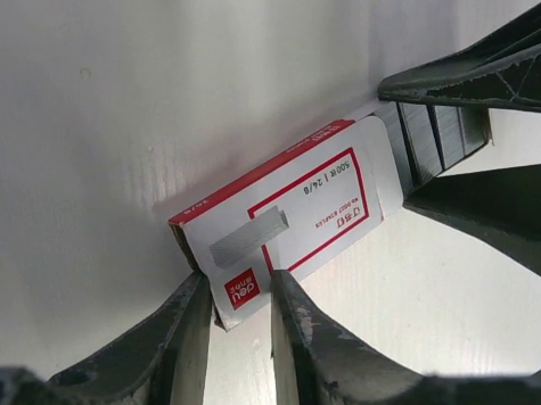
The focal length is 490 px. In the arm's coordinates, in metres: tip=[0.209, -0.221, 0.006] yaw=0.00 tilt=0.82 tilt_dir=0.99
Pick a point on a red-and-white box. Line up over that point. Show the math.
Red-and-white box: at (284, 217)
Where the gripper would land: (236, 280)
Offset right in the image ≈ 0.013 m
Offset up in the image ≈ 0.019 m
Image right, in the arm's axes = (cos(yaw), sin(yaw)) = (cos(0.00), sin(0.00)) = (1.000, 0.000)
Image up, in the arm's axes = (-sin(yaw), cos(yaw)) = (0.000, 1.000)
Move = offset right × image right + offset up × image up = 0.013 × (1.000, 0.000) + 0.019 × (0.000, 1.000) = (0.013, 0.019) m
Goal = tip + move = (0.209, -0.221) + (0.013, 0.019) = (0.222, -0.202) m
Length of the move = √(0.013² + 0.019²) = 0.023 m
Already lined up (within 0.02 m)? 0.023 ≥ 0.02, so no
